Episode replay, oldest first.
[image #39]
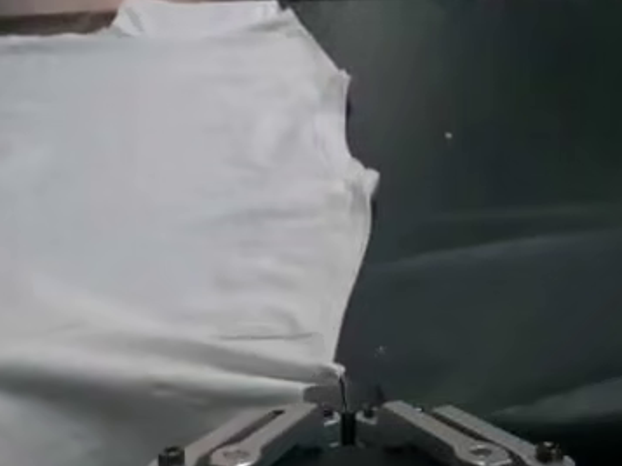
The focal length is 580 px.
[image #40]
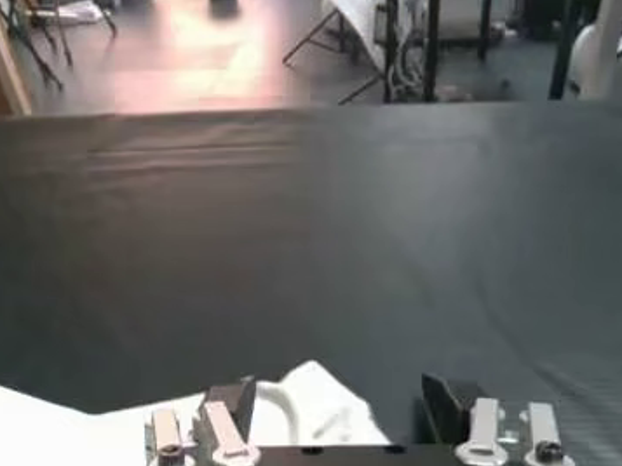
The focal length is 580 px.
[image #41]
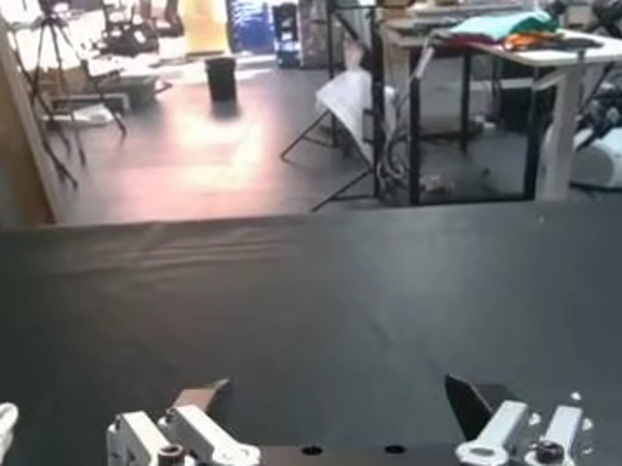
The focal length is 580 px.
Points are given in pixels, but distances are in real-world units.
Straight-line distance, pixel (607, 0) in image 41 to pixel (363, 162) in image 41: 147.3 cm.
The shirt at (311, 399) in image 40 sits 24.4 cm from the camera.
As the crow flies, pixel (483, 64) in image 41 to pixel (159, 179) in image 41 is 250.8 cm.
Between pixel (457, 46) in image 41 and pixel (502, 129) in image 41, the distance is 193.4 cm.
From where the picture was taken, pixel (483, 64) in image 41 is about 425.8 cm away.
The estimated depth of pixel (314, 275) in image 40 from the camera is 30.4 cm.
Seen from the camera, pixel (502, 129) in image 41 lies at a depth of 369.3 cm.
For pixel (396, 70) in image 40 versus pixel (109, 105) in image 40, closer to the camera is pixel (396, 70) in image 40.
